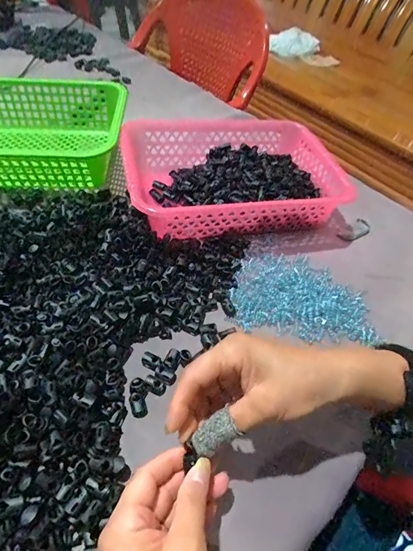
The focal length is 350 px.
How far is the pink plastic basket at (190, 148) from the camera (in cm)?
53.4
